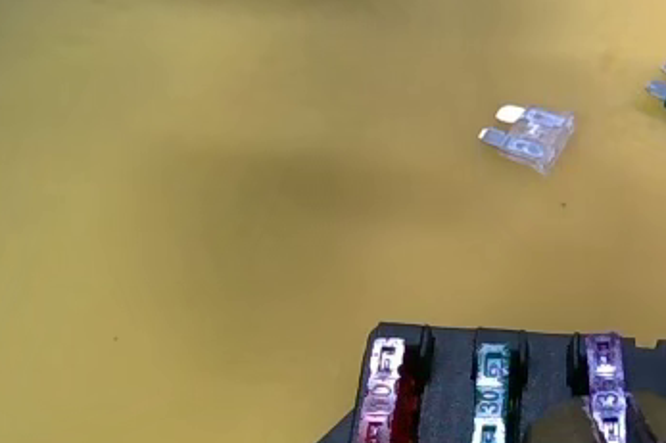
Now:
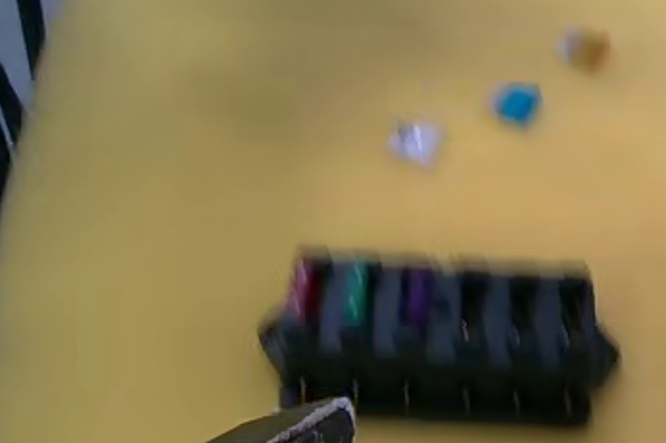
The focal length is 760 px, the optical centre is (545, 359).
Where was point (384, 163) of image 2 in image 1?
[474, 162]
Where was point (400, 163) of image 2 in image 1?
[498, 165]
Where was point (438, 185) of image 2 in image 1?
[556, 206]
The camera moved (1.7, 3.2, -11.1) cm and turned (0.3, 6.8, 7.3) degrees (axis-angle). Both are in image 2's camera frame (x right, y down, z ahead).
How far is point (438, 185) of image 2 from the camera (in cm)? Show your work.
Match in image 1: (556, 206)
Lens distortion: small
With the camera's turn undone = (556, 206) rotated by (-0.3, -6.8, -7.3) degrees = (446, 215)
Disparity in y = 215 - 185 = 30 px
Pixels from centre = 215 - 359 = -144 px
Depth = (focal length × move down - pixels from centre × move ahead) / disparity = (760 × 3.2 - (-144) × (-11.1)) / 30 = (2432 - 1598.4) / 30 = 833.6 / 30 = 27.8 cm
